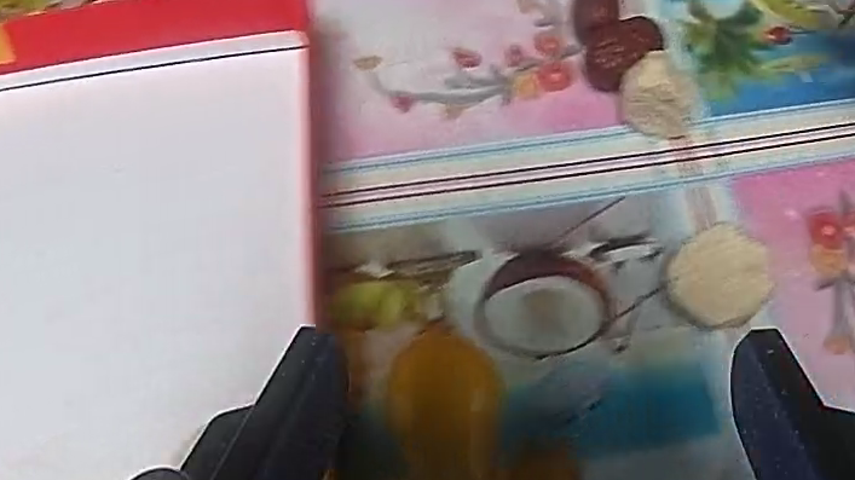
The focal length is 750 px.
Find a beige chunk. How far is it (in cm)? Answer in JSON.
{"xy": [718, 279], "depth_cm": 19.1}
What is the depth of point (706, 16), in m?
0.25
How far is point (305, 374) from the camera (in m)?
0.10
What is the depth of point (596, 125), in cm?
22.2
